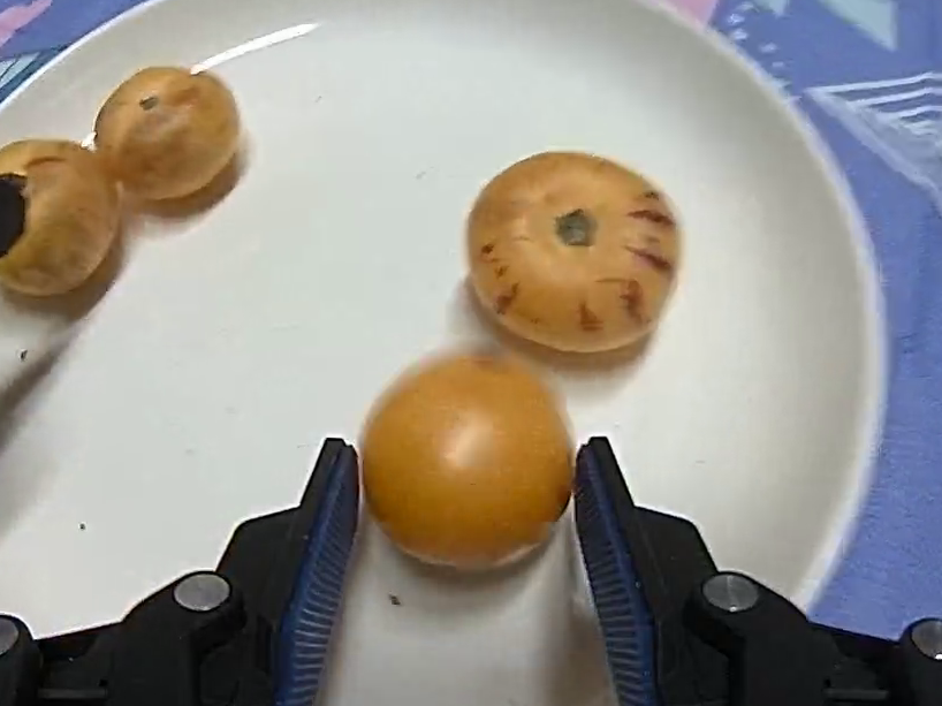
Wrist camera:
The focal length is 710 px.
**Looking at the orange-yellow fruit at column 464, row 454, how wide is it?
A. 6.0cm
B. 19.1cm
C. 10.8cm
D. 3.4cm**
D

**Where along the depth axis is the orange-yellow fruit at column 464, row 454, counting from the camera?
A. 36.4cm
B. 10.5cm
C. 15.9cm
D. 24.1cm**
B

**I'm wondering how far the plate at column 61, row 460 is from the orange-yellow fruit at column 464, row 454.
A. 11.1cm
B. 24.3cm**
A

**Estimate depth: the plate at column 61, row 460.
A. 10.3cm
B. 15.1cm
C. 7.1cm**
B

